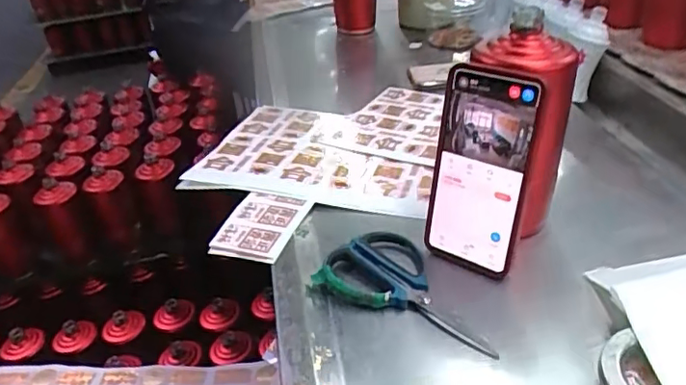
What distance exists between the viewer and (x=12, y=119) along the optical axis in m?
1.438

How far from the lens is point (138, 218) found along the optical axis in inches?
45.27

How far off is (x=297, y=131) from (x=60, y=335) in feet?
2.120

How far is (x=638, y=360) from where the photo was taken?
15.22 inches

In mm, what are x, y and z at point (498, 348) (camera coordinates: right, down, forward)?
(116, 116, 426)

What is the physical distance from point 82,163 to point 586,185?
0.983m

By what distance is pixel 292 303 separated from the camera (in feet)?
1.550

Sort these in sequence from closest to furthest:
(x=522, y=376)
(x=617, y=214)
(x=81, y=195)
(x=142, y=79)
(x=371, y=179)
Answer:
(x=522, y=376) → (x=617, y=214) → (x=371, y=179) → (x=81, y=195) → (x=142, y=79)

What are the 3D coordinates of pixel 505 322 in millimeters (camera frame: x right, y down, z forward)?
(127, 102, 448)

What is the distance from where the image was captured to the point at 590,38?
790mm

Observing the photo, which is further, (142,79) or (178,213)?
(142,79)

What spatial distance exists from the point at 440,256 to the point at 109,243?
2.832ft

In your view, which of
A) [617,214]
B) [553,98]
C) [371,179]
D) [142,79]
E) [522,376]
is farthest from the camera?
[142,79]

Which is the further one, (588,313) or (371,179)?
(371,179)

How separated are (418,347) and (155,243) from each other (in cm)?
85.4

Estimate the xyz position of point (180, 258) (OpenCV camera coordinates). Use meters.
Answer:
(-0.330, 0.134, 1.167)

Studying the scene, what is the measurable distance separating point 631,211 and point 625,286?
0.162 metres

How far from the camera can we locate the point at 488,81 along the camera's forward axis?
0.454m

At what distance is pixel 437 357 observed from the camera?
42.1 centimetres

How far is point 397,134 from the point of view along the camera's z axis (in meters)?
0.734

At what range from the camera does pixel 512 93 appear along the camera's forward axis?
1.454ft

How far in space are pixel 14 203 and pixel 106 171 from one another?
0.190 m

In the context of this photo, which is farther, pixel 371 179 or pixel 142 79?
pixel 142 79
